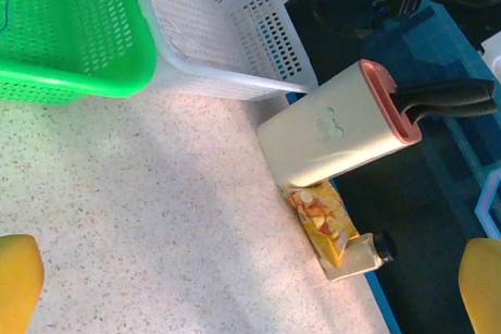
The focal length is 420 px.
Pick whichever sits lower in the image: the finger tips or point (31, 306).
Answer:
point (31, 306)
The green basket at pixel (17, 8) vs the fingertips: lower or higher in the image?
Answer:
higher
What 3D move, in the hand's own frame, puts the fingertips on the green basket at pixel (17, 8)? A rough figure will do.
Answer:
24cm left, 4cm down, 36cm forward
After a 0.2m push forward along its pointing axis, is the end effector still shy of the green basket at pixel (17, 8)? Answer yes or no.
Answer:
yes
